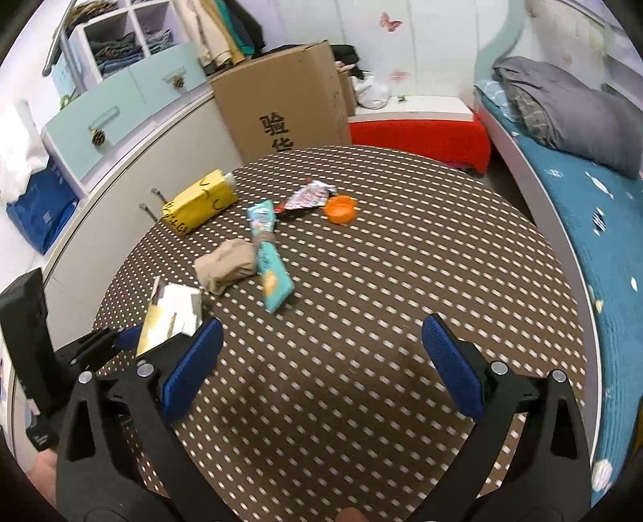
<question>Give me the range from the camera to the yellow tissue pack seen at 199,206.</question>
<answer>It's roughly 27.1 centimeters from the lens.</answer>
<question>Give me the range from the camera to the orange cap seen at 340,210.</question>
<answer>It's roughly 23.5 centimeters from the lens.</answer>
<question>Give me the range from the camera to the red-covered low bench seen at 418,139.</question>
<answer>It's roughly 113.8 centimeters from the lens.</answer>
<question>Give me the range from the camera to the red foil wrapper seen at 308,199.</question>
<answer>It's roughly 25.7 centimeters from the lens.</answer>
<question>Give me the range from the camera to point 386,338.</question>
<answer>It's roughly 15.9 centimeters from the lens.</answer>
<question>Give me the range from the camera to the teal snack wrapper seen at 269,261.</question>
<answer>It's roughly 19.6 centimeters from the lens.</answer>
